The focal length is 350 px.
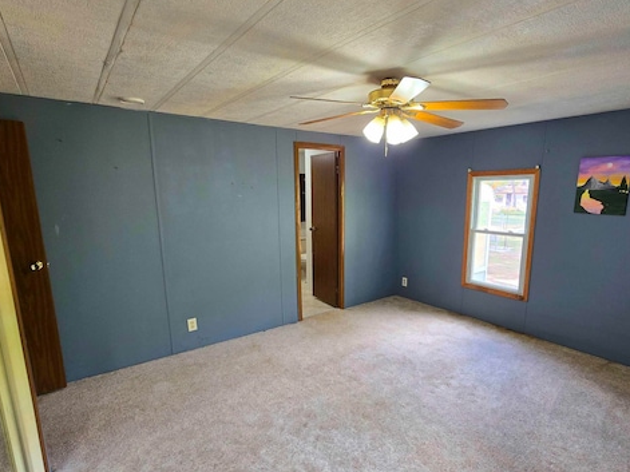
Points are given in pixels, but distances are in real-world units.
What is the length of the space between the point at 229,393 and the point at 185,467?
0.75 m

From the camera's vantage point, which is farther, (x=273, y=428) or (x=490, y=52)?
(x=273, y=428)

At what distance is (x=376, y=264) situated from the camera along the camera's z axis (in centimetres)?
493

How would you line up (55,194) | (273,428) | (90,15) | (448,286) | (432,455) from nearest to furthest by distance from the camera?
(90,15)
(432,455)
(273,428)
(55,194)
(448,286)

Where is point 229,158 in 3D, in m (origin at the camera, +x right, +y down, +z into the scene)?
(-0.82, -0.76, 3.68)

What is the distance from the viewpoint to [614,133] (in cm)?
286

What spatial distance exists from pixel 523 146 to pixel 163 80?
10.9 feet

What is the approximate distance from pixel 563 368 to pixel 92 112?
453 cm

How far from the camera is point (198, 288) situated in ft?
11.9

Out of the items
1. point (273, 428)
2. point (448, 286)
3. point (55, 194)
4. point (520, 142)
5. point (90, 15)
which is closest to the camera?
point (90, 15)

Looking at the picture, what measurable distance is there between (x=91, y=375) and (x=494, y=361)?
11.8 ft

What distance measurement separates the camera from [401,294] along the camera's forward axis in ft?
16.7

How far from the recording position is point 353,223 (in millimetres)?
4630

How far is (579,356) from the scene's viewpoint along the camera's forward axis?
120 inches

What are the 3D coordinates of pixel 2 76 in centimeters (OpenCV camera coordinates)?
(-183, -93, 239)

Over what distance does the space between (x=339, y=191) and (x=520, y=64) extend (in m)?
2.80

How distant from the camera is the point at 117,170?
10.5 feet

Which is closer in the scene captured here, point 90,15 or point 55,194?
point 90,15

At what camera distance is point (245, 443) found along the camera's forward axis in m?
2.22

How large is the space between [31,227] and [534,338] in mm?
4628

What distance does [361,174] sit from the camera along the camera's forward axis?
4628 millimetres

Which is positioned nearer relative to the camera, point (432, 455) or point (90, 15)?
point (90, 15)

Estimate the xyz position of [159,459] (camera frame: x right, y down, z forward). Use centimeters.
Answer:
(-92, 135, 214)
